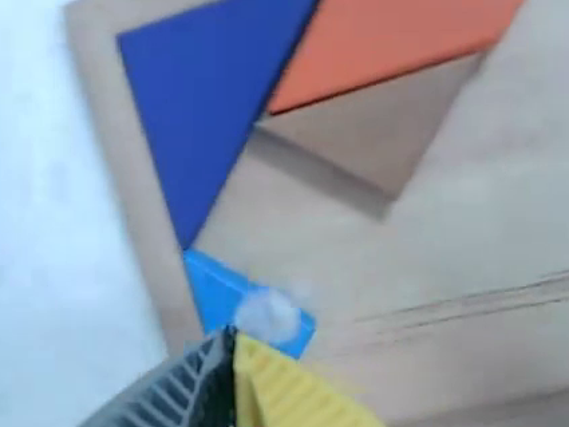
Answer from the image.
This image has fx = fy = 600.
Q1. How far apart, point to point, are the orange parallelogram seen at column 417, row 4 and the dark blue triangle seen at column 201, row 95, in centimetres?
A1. A straight line from the orange parallelogram seen at column 417, row 4 to the dark blue triangle seen at column 201, row 95 would be 4.7 cm long.

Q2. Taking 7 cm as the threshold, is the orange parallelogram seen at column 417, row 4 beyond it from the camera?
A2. Yes

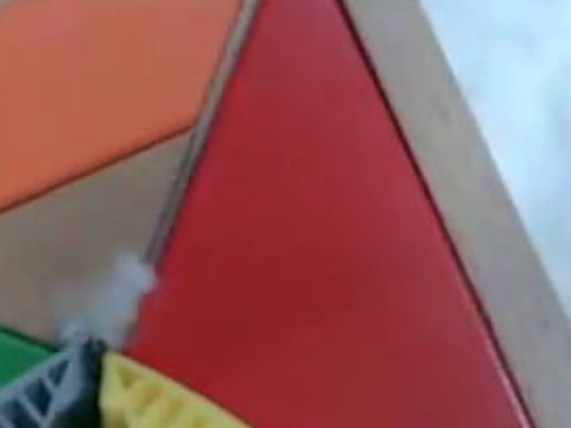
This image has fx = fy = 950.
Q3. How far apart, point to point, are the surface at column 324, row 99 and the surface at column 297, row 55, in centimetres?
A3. A straight line from the surface at column 324, row 99 to the surface at column 297, row 55 would be 0.7 cm long.

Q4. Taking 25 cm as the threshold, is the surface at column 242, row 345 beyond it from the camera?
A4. No

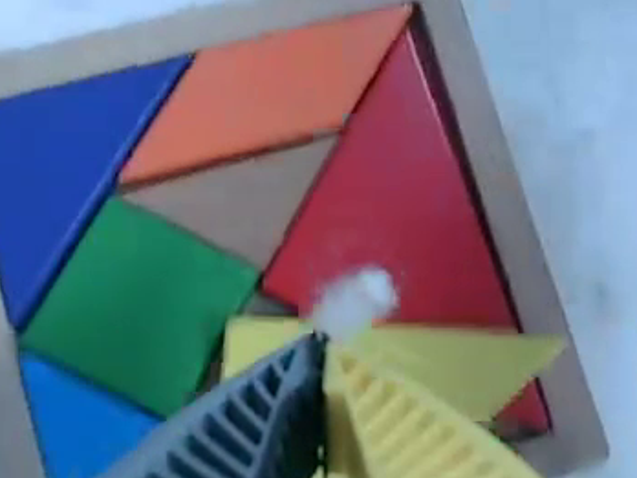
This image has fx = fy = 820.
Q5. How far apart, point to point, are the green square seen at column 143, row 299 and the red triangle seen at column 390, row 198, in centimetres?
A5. A straight line from the green square seen at column 143, row 299 to the red triangle seen at column 390, row 198 would be 5.5 cm long.

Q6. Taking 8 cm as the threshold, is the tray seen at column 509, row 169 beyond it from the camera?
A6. Yes

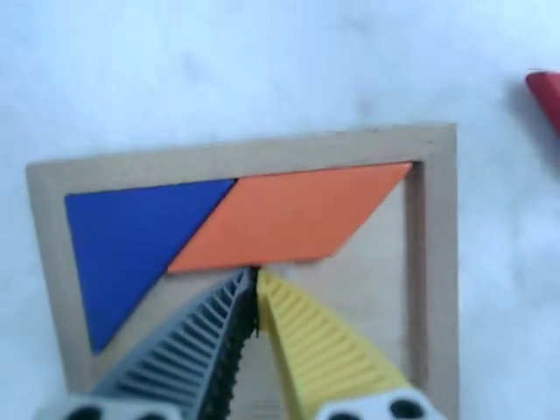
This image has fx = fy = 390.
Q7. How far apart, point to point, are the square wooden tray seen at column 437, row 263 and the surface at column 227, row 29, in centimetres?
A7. A straight line from the square wooden tray seen at column 437, row 263 to the surface at column 227, row 29 would be 9.2 cm long.

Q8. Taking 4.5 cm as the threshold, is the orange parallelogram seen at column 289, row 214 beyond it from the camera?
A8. Yes

